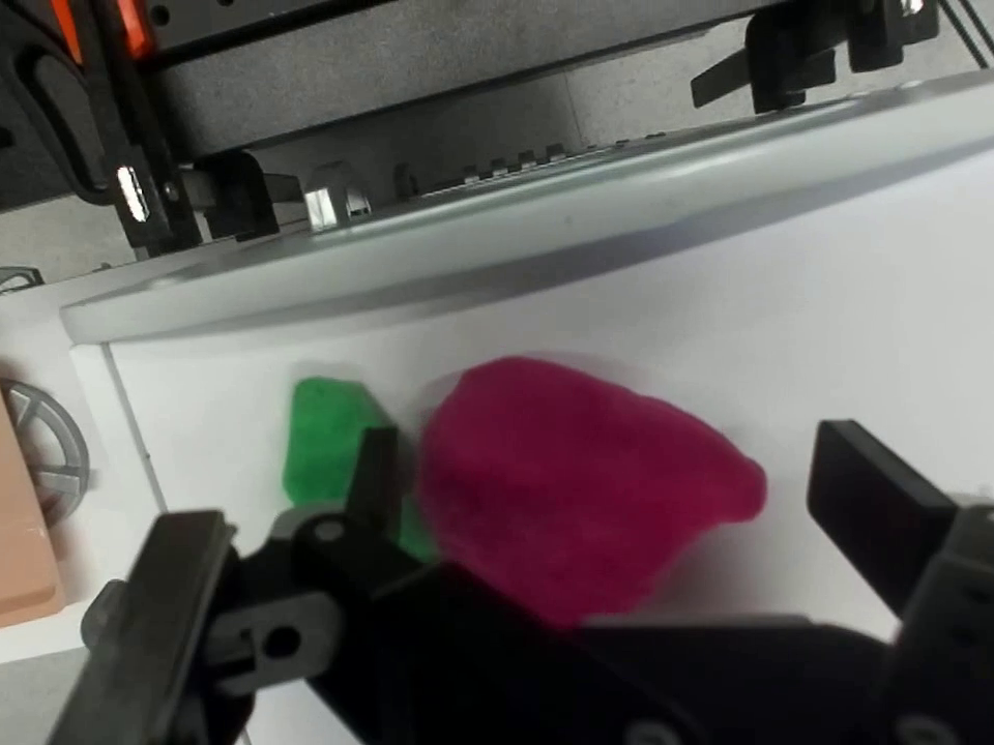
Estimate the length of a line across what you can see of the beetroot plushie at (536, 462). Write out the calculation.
Physical span ≈ 5.8 cm
Endpoints: (443, 401), (678, 557)
Span in pixels = √((678 - 443)² + (557 - 401)²) = 282 px
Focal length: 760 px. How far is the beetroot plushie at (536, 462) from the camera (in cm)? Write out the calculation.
Distance = focal length · physical span / span in pixels = 760 · 5.8 / 282 = 15.6 cm
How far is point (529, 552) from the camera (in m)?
0.150
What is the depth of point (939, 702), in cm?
7.2
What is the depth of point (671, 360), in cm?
18.2
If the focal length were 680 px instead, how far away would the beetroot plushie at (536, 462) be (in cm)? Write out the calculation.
Distance = focal length · physical span / span in pixels = 680 · 5.8 / 282 = 14.0 cm
